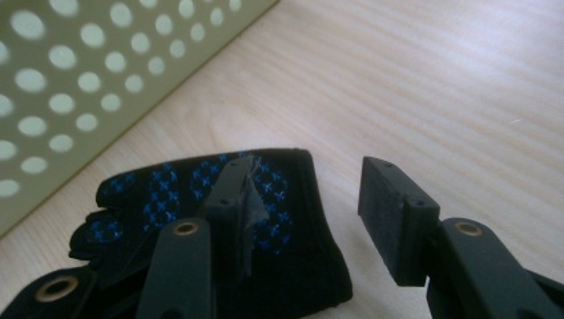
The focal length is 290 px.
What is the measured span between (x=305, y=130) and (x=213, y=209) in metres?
0.10

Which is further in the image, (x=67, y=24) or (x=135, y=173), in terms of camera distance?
(x=135, y=173)

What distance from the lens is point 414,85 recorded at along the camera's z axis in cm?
16.5

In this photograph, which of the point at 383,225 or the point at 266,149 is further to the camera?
the point at 266,149

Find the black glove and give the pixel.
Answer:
(303, 233)

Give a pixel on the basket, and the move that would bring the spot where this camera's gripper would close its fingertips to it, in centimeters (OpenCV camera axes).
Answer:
[100,72], offset (-9.5, -4.8, 2.5)

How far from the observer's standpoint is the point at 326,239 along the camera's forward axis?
0.424 ft

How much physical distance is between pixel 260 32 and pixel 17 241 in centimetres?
18.4

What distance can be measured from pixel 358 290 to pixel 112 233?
0.372ft

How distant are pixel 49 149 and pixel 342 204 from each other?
0.477ft

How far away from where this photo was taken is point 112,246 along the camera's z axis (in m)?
0.12

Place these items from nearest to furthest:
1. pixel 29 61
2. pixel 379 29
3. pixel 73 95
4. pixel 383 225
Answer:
pixel 383 225 → pixel 29 61 → pixel 73 95 → pixel 379 29

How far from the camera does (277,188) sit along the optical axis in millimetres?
126

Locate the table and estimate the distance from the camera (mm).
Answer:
(432, 85), 163 mm

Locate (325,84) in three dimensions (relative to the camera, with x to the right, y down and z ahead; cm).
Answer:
(2.6, -4.5, 17.2)

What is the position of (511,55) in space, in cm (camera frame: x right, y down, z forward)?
(13.3, -6.1, 16.6)

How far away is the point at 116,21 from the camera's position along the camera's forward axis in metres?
0.13

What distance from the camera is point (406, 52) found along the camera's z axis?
176 mm

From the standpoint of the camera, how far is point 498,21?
0.18 meters

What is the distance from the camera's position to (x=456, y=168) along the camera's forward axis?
0.460 feet
